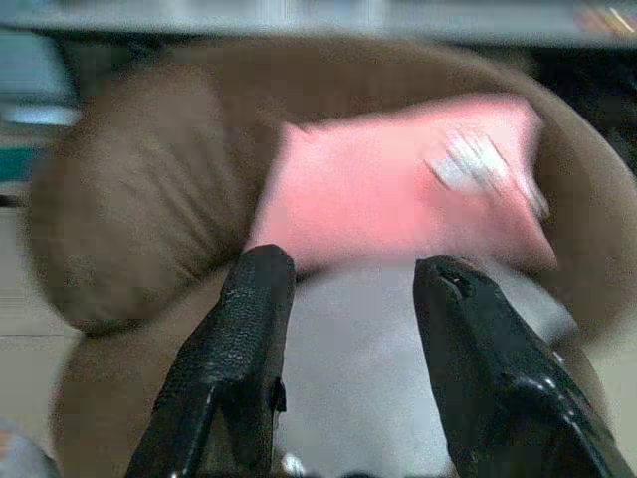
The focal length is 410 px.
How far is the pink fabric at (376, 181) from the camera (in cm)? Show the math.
True span ≈ 35.1 cm
Edge pixels: (268, 183), (532, 180)
Apparent span = √((532 - 268)² + (183 - 180)²) = 264 px
Distance from the camera = focal length × true span / apparent span = 410 × 35.1 / 264 = 54.5 cm
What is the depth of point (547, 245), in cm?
55.1
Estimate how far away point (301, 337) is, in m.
0.398
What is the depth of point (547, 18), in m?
0.997
